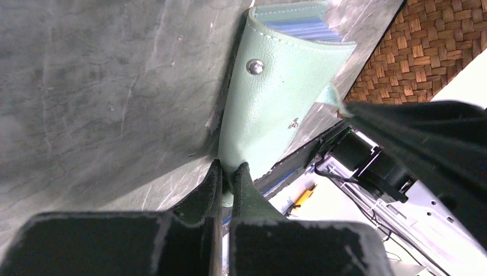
**What's the horizontal offset of the card holder @ <293, 54> from the tool tip in this view? No need to be exact.**
Right: 3 cm

**Compute the depth of the wicker basket @ <433, 41> in camera coordinates. No need to be exact.**
23 cm

**Along the line the hand is pointing, how far ahead of the fingertips does the card holder @ <293, 54> lie? No need to be exact.**
1 cm

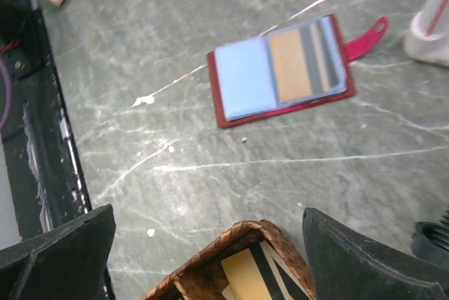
**Compute the depth of the wicker basket @ <195, 282> in camera coordinates. No need to be exact.**
32 cm

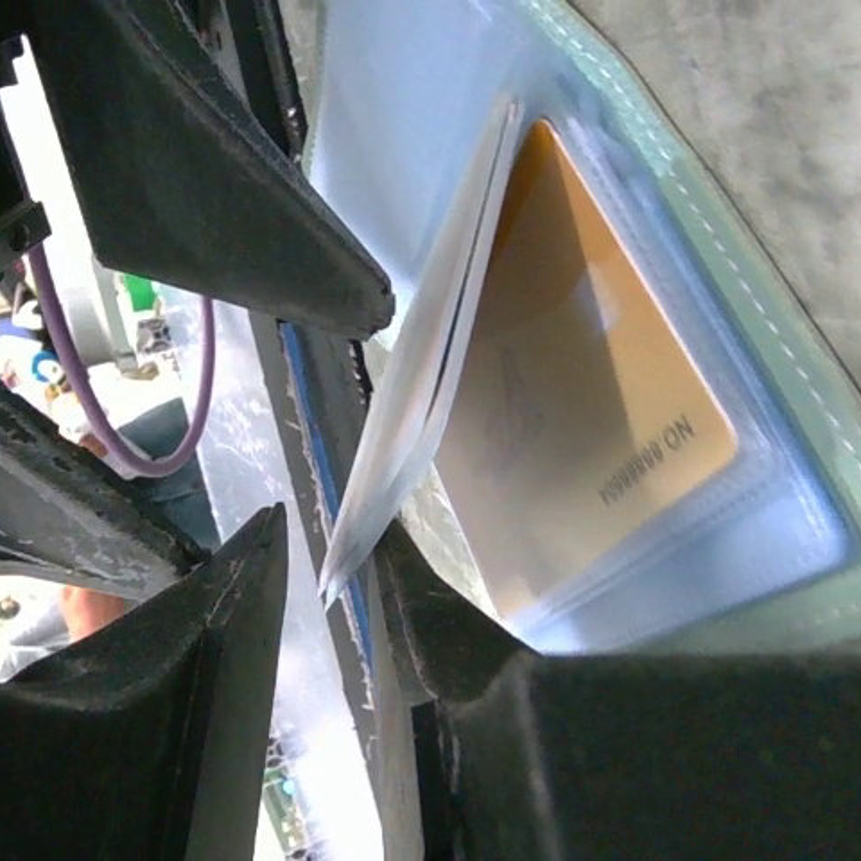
**Compute the depth of the tan credit card @ <589, 431> in camera coordinates. No need to be exact.**
12 cm

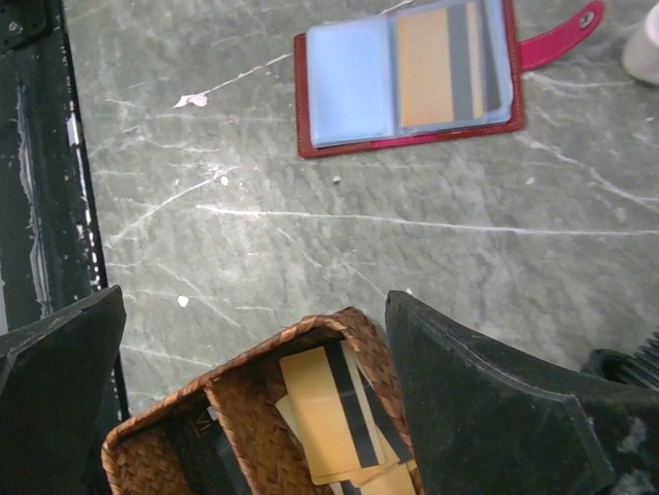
**Compute the depth of the wicker basket @ <240, 387> in camera coordinates. No need to be exact.**
31 cm

